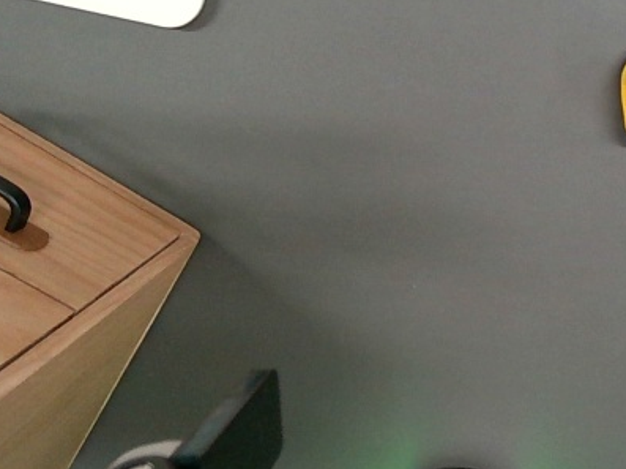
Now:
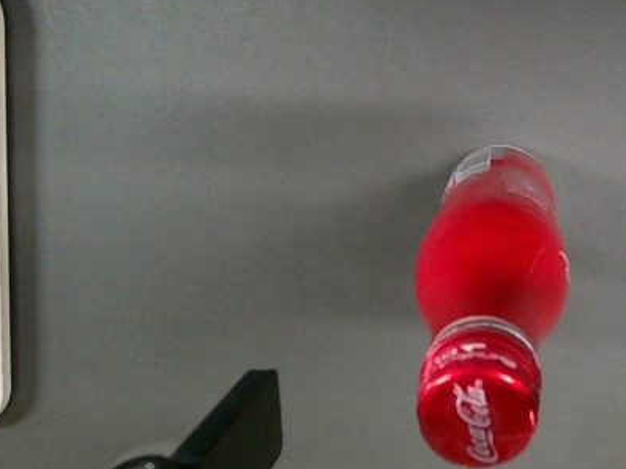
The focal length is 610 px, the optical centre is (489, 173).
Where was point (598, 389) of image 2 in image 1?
[571, 11]
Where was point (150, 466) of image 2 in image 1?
on the gripper
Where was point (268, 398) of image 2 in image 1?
on the gripper
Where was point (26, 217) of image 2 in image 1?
out of view
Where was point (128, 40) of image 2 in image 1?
out of view
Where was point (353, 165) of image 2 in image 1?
out of view
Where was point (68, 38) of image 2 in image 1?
out of view
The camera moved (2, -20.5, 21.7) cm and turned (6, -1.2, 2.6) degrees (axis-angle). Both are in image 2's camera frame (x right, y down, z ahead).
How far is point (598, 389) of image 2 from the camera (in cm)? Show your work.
In image 1: (571, 11)
Lens distortion: small
Without the rotation = (571, 11) rotated by (-6, 1.2, -2.6) degrees = (576, 74)
Shift in y = 74 - 389 = -315 px
Pixels from centre = 74 - 173 = -99 px
Depth = (focal length * move down - pixels from centre * move ahead) / shift = (610 * (-20.5) - (-99) * 21.7) / (-315) = (-12505 - (-2148.3)) / (-315) = -10356.7 / (-315) = 32.9 cm
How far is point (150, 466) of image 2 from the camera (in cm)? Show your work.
In image 1: it moves with the camera, so can't triangulate
Depth by eye ≈ 10.2 cm
